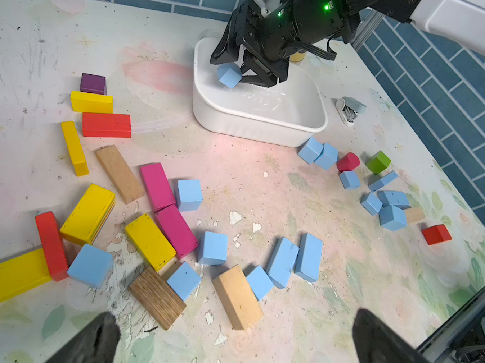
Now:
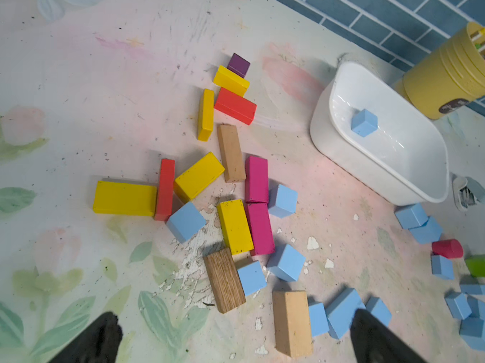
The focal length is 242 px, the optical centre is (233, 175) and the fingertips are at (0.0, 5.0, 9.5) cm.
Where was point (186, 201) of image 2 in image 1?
[83, 245]
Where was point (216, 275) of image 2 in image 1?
[146, 299]
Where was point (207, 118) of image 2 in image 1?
[75, 152]
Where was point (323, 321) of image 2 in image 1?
[265, 280]
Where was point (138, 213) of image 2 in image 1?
[33, 285]
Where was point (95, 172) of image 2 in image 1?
out of view
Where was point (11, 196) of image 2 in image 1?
out of view
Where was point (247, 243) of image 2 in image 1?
[168, 251]
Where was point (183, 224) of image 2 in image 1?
[86, 270]
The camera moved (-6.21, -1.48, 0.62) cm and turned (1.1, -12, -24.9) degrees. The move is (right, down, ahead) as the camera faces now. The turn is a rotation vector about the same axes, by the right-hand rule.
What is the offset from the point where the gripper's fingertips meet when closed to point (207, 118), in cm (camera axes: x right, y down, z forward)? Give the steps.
Same point in image 1: (75, 152)
Lens distortion: small
Without the rotation = (75, 152) rotated by (-1.1, 12, 24.9) degrees = (159, 111)
Disparity in x = 159 - 207 = -48 px
Pixels from centre = 159 - 233 = -74 px
Depth = (focal length * move right - pixels from centre * move ahead) / disparity = (242 * (-6.21) - (-74) * 0.62) / (-48) = (-1502.82 - (-45.88)) / (-48) = -1456.94 / (-48) = 30.4 cm
Right of the camera ≈ -3.3 cm
Down from the camera ≈ -6.7 cm
Offset = (right, down, depth) - fingertips = (-3.3, -6.7, 30.4) - (0.0, 5.0, 9.5) = (-3.3, -11.7, 20.9) cm
If I closed now, would that point be between the fingertips? no
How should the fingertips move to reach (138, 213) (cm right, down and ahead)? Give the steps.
Same point in image 1: (33, 285)
Lens distortion: small
Without the rotation = (33, 285) rotated by (-1.1, 12, 24.9) degrees = (82, 202)
Disparity in x = 82 - 138 = -56 px
Pixels from centre = 82 - 233 = -151 px
Depth = (focal length * move right - pixels from centre * move ahead) / disparity = (242 * (-6.21) - (-151) * 0.62) / (-56) = (-1502.82 - (-93.62)) / (-56) = -1409.2 / (-56) = 25.2 cm
Right of the camera ≈ -9.9 cm
Down from the camera ≈ 3.6 cm
Offset = (right, down, depth) - fingertips = (-9.9, 3.6, 25.2) - (0.0, 5.0, 9.5) = (-9.9, -1.4, 15.7) cm
If I closed now, would that point be between the fingertips? no
